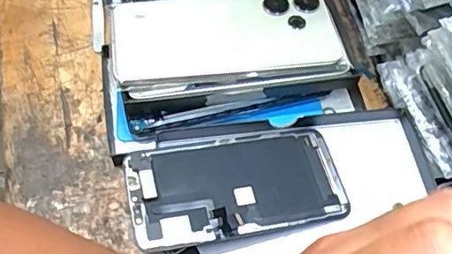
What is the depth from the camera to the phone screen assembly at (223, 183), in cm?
33.6
